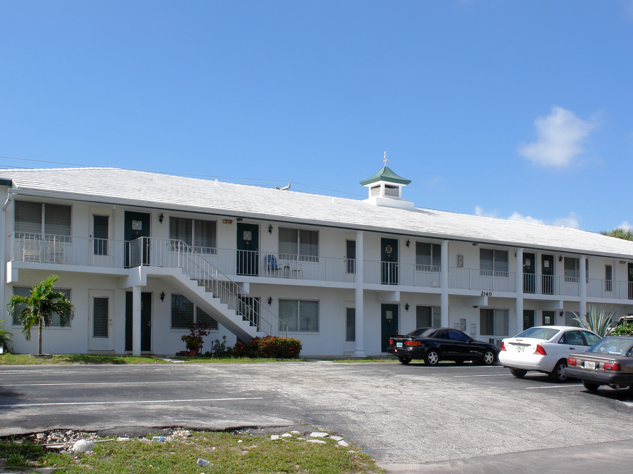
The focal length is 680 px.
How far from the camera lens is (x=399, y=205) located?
110 feet

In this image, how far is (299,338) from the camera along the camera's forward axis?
25797 mm

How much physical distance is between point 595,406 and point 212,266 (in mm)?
13102

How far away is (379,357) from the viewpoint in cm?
2647

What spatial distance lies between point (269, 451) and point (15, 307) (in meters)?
15.4

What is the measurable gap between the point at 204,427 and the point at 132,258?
1423cm

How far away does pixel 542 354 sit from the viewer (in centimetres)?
1634

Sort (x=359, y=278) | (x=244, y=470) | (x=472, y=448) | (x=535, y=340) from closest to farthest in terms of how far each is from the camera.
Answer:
(x=244, y=470), (x=472, y=448), (x=535, y=340), (x=359, y=278)

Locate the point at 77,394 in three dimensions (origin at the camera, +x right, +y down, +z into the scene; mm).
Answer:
(-3940, 2606, 11399)

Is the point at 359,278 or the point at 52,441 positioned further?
the point at 359,278

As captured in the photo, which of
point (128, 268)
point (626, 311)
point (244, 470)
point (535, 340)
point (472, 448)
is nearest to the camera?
point (244, 470)

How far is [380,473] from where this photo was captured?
25.4 feet

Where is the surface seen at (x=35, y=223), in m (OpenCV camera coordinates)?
(-8.73, -0.42, 21.50)

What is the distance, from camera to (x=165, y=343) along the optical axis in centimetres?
2313

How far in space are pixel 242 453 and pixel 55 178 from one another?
16.5 m

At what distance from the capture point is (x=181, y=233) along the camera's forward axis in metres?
23.7

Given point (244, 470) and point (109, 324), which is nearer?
point (244, 470)

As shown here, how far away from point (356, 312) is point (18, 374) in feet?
44.7

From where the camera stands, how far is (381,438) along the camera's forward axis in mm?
9305

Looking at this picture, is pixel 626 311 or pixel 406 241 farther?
pixel 626 311

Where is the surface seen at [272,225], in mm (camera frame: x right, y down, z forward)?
(-1622, -426, 25405)

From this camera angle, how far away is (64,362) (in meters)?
18.3

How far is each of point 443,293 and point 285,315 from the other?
22.4ft
